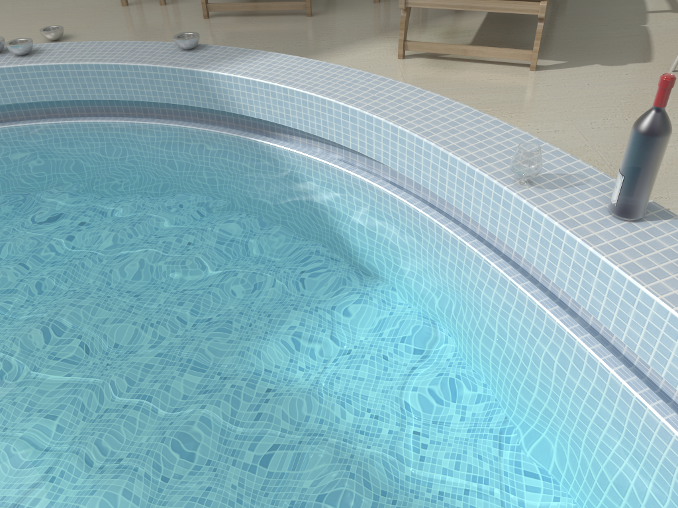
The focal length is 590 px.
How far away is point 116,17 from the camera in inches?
158

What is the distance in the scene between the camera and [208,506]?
1.47m

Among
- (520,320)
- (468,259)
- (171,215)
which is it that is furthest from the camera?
(171,215)

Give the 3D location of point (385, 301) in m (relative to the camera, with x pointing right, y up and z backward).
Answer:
(0.16, -0.16, -2.04)

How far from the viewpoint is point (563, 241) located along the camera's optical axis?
5.85 feet

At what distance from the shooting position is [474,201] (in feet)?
7.00

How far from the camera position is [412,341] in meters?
1.88

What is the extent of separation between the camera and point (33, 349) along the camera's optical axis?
1921 mm

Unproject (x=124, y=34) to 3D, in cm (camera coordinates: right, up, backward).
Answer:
(-136, 139, -371)

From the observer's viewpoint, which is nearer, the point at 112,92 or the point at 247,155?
the point at 247,155

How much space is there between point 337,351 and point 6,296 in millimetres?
1246

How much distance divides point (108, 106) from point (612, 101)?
2.64m

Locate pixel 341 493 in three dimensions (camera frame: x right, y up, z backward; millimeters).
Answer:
(6, -605, -1484)

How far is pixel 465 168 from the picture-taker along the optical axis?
2.12m

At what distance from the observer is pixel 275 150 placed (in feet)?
9.67

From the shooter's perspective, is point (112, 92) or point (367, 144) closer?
point (367, 144)

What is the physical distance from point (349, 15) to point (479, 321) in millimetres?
2631

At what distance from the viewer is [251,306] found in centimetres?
204

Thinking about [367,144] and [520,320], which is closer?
[520,320]

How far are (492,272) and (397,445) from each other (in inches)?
32.1

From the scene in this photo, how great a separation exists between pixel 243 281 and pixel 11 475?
927 millimetres

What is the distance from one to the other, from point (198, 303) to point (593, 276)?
4.23 ft

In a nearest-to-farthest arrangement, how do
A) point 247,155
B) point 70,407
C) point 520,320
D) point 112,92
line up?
1. point 70,407
2. point 520,320
3. point 247,155
4. point 112,92
